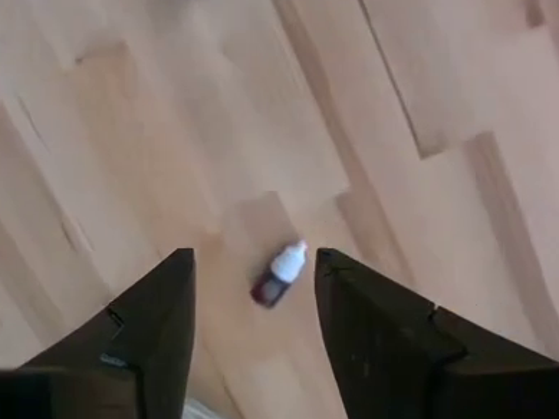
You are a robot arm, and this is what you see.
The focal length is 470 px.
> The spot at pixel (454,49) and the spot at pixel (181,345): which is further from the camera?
spot at pixel (454,49)
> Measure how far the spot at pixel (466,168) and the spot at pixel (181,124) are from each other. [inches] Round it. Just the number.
7
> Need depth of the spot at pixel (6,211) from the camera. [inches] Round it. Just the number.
12
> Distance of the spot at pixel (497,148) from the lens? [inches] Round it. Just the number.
12
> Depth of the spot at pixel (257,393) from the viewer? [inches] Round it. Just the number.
14
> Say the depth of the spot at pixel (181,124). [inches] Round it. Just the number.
11
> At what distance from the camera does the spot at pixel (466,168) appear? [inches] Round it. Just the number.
12
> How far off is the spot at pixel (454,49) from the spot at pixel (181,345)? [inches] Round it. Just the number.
10
